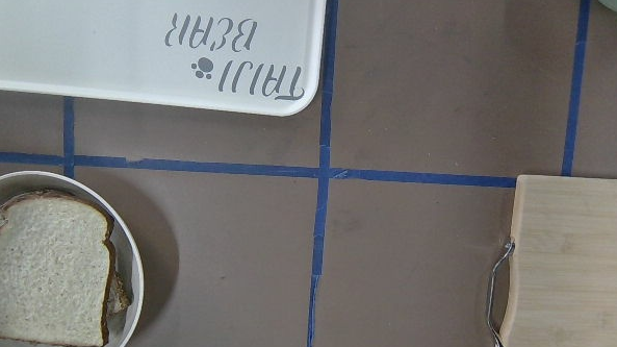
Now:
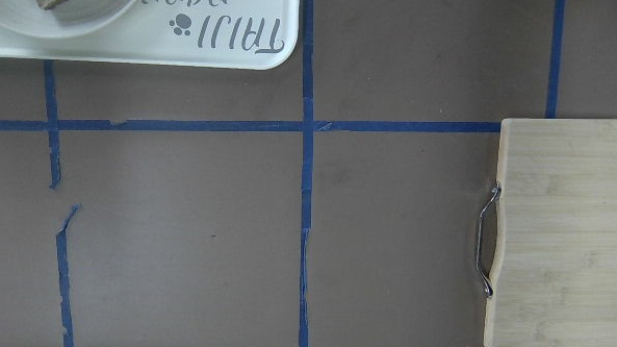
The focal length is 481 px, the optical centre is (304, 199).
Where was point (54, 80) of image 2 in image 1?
[74, 117]
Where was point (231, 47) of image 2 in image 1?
[251, 92]
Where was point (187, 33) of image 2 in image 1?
[209, 77]
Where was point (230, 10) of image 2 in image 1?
[252, 57]
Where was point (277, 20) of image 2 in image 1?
[298, 68]
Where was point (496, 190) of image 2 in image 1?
[510, 245]
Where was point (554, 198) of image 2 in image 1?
[568, 257]
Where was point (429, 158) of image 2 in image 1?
[443, 211]
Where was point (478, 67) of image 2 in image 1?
[495, 122]
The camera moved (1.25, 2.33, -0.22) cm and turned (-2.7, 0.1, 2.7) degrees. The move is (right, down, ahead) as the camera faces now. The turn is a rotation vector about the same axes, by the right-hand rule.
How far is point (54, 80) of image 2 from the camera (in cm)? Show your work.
In image 1: (74, 117)
Lens distortion: small
With the camera's turn undone = (74, 117) rotated by (2.7, -0.1, -2.7) degrees = (67, 104)
Parallax in y = 104 - 80 = 24 px
Pixels from centre = 104 - 199 = -95 px
Depth = (focal length * move down - pixels from centre * move ahead) / parallax = (481 * 2.33 - (-95) * (-0.22)) / 24 = (1120.73 - 20.9) / 24 = 1099.83 / 24 = 45.8 cm
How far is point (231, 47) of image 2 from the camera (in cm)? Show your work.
In image 1: (251, 92)
Lens distortion: small
With the camera's turn undone = (251, 92) rotated by (2.7, -0.1, -2.7) degrees = (244, 71)
Parallax in y = 71 - 47 = 24 px
Pixels from centre = 71 - 199 = -128 px
Depth = (focal length * move down - pixels from centre * move ahead) / parallax = (481 * 2.33 - (-128) * (-0.22)) / 24 = (1120.73 - 28.16) / 24 = 1092.57 / 24 = 45.5 cm
